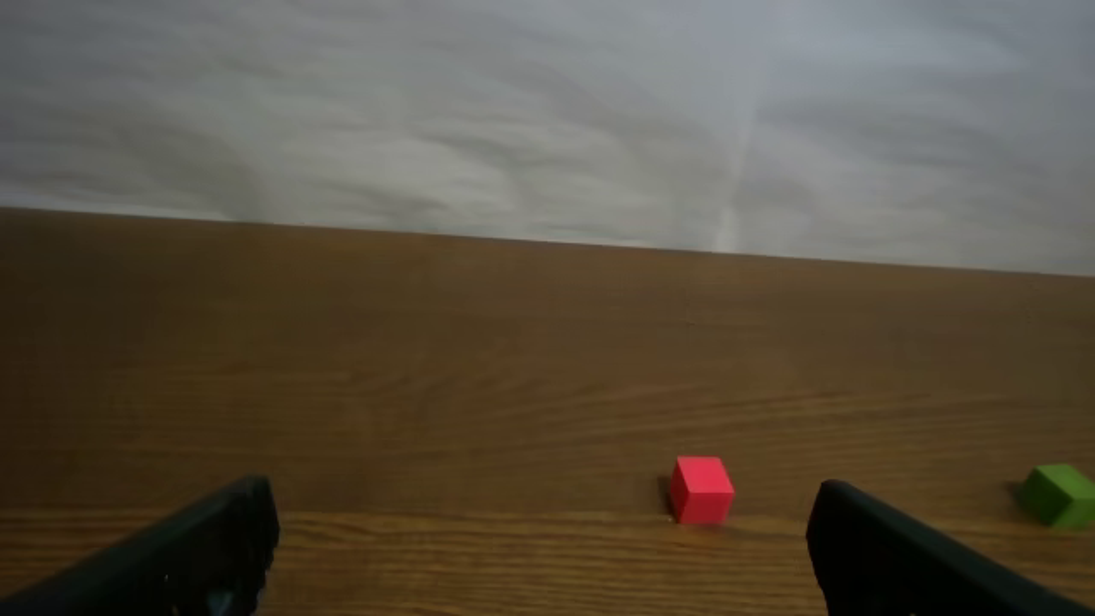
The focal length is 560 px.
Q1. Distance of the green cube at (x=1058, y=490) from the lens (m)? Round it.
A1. ~0.33 meters

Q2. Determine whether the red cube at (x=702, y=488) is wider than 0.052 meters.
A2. No

